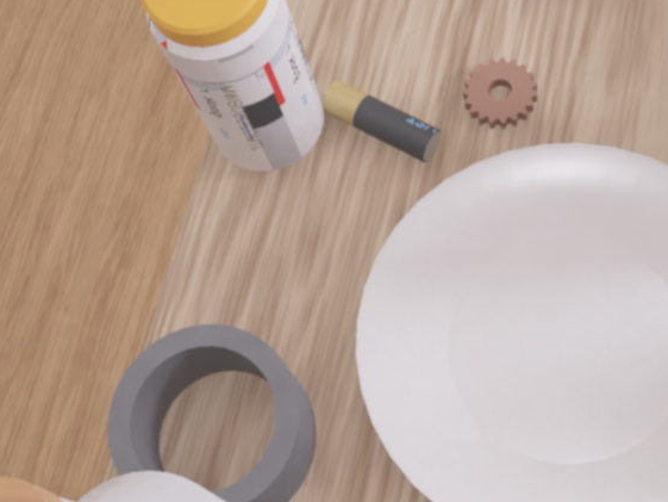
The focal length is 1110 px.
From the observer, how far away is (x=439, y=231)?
0.61 meters

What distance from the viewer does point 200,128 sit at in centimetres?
178.9

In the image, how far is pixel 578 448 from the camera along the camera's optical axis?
56.9 cm

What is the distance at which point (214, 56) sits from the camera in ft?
1.78

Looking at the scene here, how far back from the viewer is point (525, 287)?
1.987 ft

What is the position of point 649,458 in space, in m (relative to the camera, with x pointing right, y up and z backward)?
(0.159, -0.105, -0.558)

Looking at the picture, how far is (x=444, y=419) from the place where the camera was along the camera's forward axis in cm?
58.2

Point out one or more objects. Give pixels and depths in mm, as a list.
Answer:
- battery (381, 121): 640 mm
- gear (507, 106): 644 mm

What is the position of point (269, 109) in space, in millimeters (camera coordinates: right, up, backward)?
(-34, 76, -597)

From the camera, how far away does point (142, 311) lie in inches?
66.42

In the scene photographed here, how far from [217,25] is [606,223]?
0.781ft

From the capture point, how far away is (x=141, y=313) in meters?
1.69

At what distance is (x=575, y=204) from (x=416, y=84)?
12.6cm

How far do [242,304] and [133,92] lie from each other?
1.27m
